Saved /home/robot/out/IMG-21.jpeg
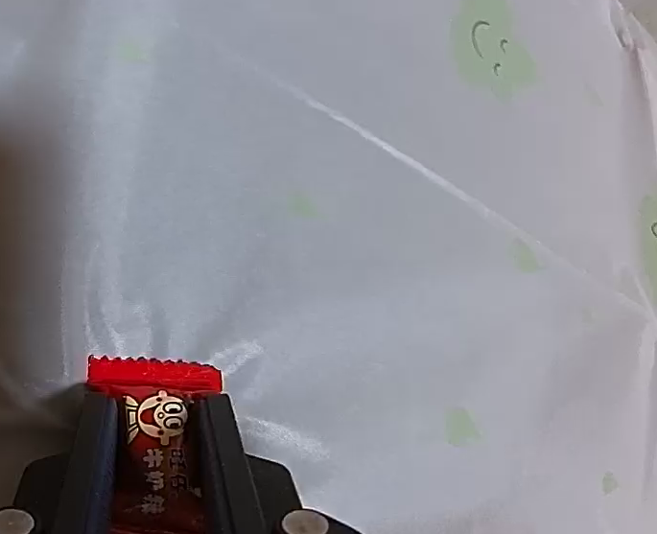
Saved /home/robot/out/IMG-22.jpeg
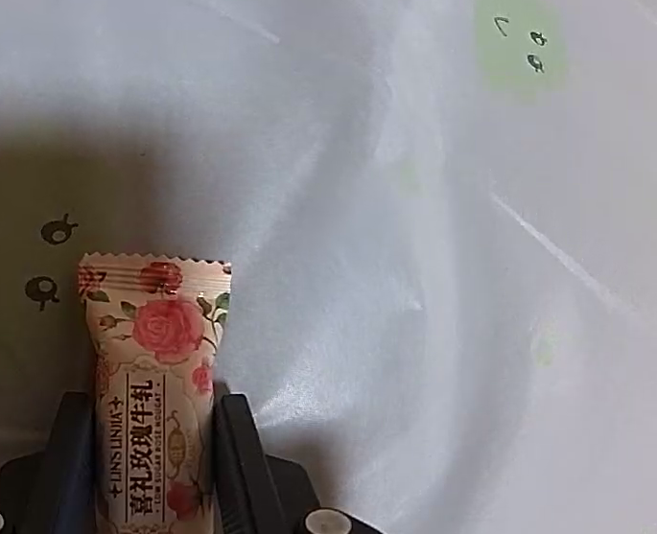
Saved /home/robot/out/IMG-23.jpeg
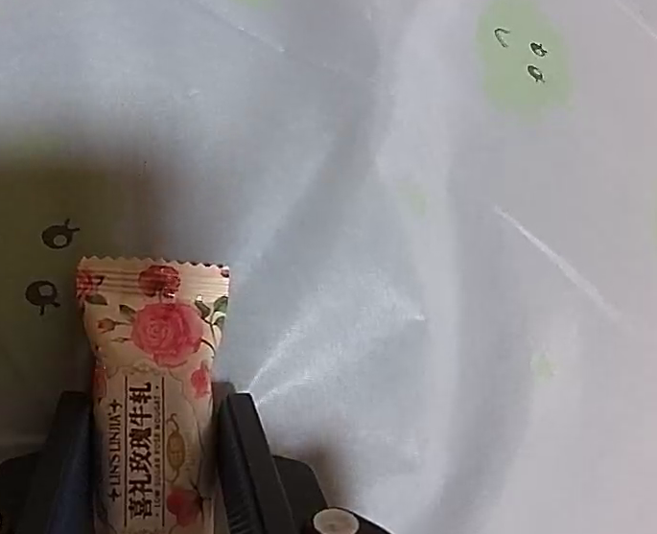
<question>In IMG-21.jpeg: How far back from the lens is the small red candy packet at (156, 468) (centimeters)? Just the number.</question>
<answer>10.7</answer>
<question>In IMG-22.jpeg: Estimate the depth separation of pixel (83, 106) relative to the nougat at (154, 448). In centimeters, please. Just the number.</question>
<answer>3.1</answer>
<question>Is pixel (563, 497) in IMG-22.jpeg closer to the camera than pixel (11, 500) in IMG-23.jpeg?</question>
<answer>No.</answer>
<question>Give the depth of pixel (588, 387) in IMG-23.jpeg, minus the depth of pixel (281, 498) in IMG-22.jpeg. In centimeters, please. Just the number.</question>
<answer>7.2</answer>
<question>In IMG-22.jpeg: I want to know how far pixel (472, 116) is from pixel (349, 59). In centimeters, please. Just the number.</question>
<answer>4.3</answer>
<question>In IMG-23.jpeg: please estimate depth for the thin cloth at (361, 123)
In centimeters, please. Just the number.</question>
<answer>16.4</answer>
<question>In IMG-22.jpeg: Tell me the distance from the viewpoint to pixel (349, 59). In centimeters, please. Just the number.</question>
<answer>16.9</answer>
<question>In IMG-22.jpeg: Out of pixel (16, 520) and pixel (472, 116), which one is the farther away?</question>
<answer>pixel (472, 116)</answer>
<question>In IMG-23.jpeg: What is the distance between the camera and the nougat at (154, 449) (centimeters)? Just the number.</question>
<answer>10.5</answer>
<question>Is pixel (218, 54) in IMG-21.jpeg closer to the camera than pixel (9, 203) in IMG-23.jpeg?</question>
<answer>No.</answer>
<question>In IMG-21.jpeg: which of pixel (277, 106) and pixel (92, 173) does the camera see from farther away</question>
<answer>pixel (277, 106)</answer>
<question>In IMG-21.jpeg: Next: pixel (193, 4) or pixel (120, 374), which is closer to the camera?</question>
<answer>pixel (120, 374)</answer>
